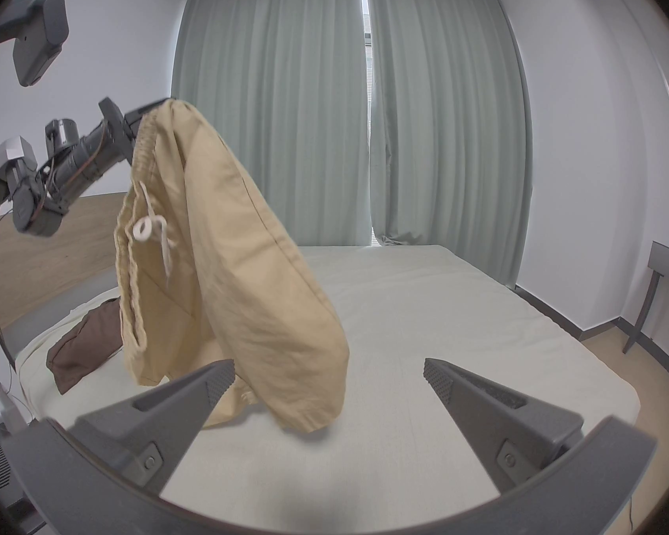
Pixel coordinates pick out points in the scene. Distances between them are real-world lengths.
Please compute the straight-line distance between pixel (229, 102) and pixel (311, 445).
1816 millimeters
Estimate the distance between the camera and pixel (341, 182).
1310 millimeters
How far does the camera sit from pixel (326, 218)?
1412 millimeters
farther from camera: pixel (228, 98) than pixel (311, 445)? True or false?
True
If I'm looking through this camera, how far away is pixel (229, 102)?
1086 millimeters
